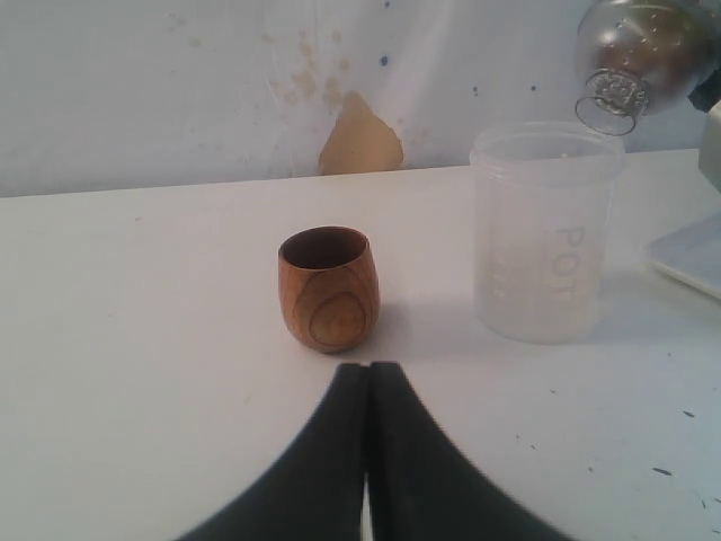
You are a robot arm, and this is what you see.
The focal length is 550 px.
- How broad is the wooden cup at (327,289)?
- approx. 69 mm
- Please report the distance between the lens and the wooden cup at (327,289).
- approx. 373 mm
